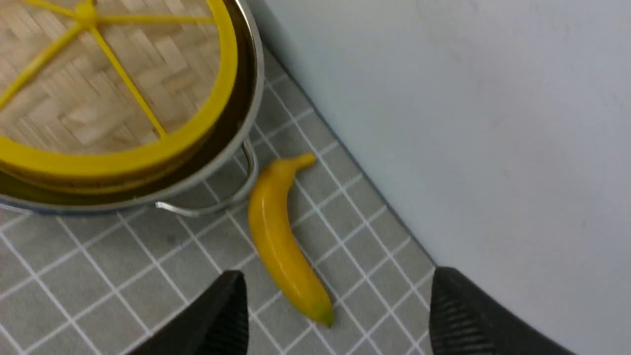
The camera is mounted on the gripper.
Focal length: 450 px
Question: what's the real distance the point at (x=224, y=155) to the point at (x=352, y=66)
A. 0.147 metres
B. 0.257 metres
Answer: A

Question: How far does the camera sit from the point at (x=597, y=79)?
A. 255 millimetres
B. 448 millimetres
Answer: A

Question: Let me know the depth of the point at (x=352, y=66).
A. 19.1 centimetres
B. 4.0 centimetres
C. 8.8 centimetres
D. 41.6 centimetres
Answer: D

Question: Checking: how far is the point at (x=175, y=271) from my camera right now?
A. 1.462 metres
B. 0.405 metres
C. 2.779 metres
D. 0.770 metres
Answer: B

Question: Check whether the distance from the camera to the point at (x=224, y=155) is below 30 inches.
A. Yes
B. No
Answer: A

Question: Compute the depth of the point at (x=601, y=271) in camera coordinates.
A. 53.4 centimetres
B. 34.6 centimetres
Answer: B

